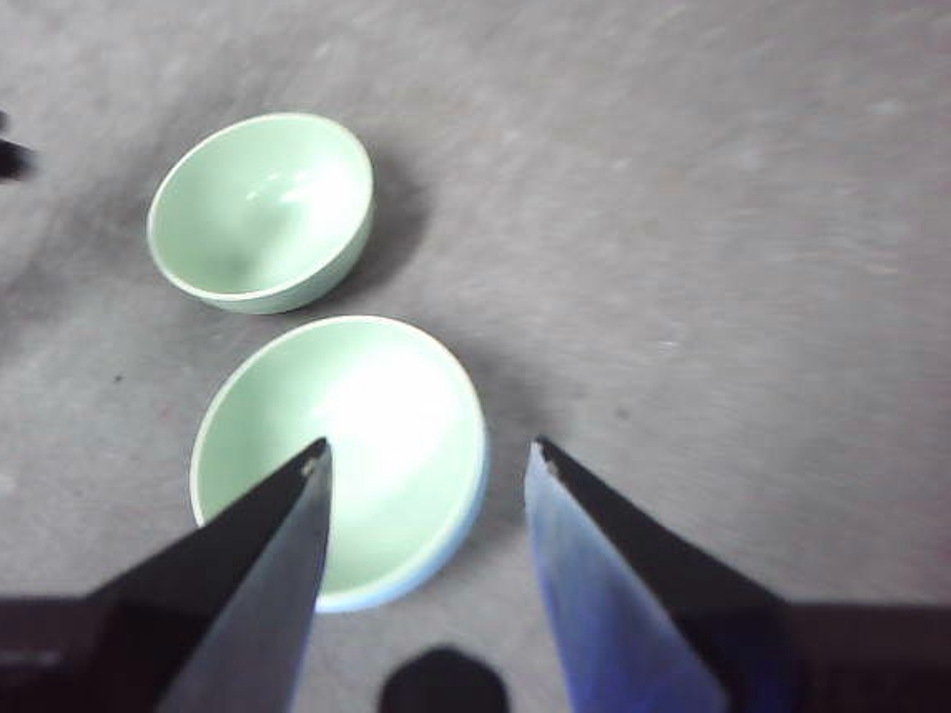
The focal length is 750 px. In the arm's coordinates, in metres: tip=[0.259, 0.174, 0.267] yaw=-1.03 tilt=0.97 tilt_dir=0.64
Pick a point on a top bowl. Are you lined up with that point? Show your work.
Top bowl: pixel (261, 213)
Where the gripper would land, going straight down: (505, 679)
Error right in the picture ~ -0.145 m
Error up in the picture ~ 0.276 m
Picture right, in the arm's axes = (cos(yaw), sin(yaw)) = (cos(-1.03), sin(-1.03)) = (0.515, -0.857)
Picture up, in the arm's axes = (-sin(yaw), cos(yaw)) = (0.857, 0.515)
Move = error right * picture right + error up * picture up = -0.145 * (0.515, -0.857) + 0.276 * (0.857, 0.515) = (0.162, 0.266) m
New position = tip + move = (0.259, 0.174) + (0.162, 0.266) = (0.421, 0.440) m
Length of the move = sqrt(0.162**2 + 0.266**2) = 0.311 m
Lined up (within 0.02 m)? 0.311 >= 0.02, so no
